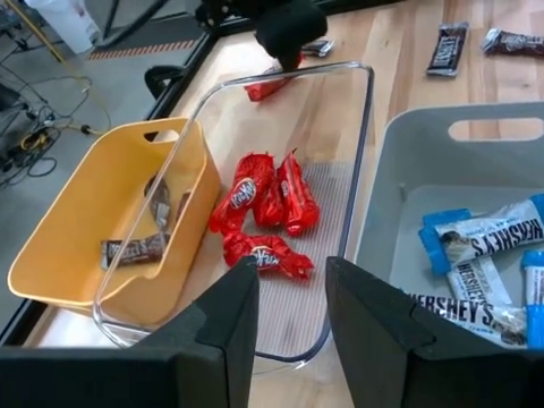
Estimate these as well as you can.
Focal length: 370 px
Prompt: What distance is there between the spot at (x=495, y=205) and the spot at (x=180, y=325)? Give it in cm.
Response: That's roughly 29.0cm.

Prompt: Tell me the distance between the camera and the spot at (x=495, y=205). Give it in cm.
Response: Approximately 28.5cm.

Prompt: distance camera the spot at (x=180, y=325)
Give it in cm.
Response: 6.4cm from the camera.

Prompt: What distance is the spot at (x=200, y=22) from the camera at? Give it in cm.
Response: Estimated at 36.2cm.

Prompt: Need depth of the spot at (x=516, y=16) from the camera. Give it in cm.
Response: Looks like 41.7cm.

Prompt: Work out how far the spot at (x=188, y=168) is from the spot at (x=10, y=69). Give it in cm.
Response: Approximately 457.5cm.

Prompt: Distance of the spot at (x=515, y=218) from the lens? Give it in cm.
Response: 25.1cm.

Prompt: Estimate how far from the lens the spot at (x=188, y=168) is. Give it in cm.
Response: 38.5cm, roughly.

